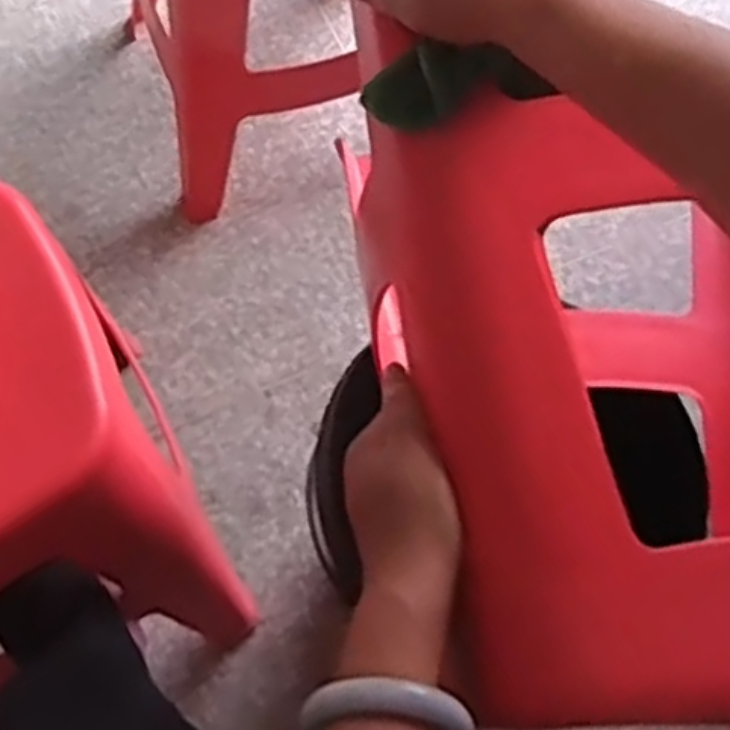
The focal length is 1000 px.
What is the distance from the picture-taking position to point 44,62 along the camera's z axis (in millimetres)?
1341

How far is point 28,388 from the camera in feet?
2.262

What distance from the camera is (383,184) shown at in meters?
0.564

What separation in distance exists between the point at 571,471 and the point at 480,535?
5.3 cm

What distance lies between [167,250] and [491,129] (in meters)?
0.783

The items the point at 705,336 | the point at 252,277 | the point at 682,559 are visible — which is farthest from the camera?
the point at 252,277

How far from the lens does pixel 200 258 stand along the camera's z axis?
1.243m

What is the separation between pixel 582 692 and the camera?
0.474m

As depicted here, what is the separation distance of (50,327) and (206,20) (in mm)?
470

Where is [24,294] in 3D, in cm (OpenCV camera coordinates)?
(-24.2, -5.1, 70.8)

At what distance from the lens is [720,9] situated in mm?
1434

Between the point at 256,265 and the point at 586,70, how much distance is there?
0.857 metres

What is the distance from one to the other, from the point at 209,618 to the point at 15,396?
0.394 m

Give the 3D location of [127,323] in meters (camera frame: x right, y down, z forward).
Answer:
(-0.284, -0.052, 1.198)

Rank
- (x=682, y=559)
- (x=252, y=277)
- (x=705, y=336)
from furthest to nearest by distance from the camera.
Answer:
(x=252, y=277) > (x=705, y=336) > (x=682, y=559)

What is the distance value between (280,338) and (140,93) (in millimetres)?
416

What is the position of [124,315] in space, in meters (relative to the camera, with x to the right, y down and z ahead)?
(-0.289, -0.061, 1.203)

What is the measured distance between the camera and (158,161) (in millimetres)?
1284

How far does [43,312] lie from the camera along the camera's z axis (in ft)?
2.314

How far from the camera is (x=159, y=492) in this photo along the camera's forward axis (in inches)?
31.27

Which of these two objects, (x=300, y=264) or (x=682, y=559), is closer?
(x=682, y=559)
